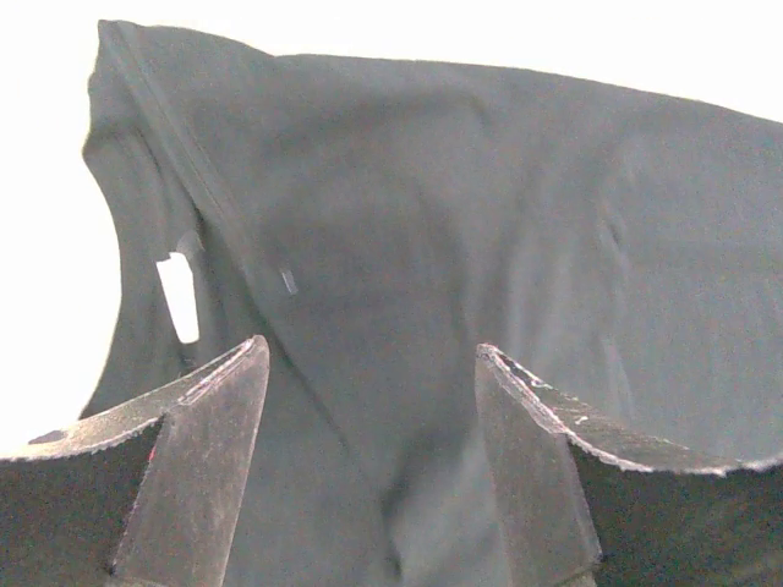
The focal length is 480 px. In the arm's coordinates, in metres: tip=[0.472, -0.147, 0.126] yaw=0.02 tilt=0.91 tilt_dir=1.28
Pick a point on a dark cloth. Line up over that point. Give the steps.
Dark cloth: pixel (382, 217)
Where the gripper would land: (306, 325)
Error right in the picture ≈ 0.039 m
Error up in the picture ≈ 0.057 m
Picture right, in the arm's axes = (cos(yaw), sin(yaw)) = (cos(0.02), sin(0.02)) = (1.000, 0.020)
Picture up, in the arm's axes = (-sin(yaw), cos(yaw)) = (-0.020, 1.000)
Move = error right · picture right + error up · picture up = 0.039 · (1.000, 0.020) + 0.057 · (-0.020, 1.000) = (0.038, 0.058) m
New position = tip + move = (0.472, -0.147) + (0.038, 0.058) = (0.510, -0.089) m
Distance to move = √(0.038² + 0.058²) = 0.069 m
Lined up to begin with (within 0.02 m)? 0.069 ≥ 0.02, so no
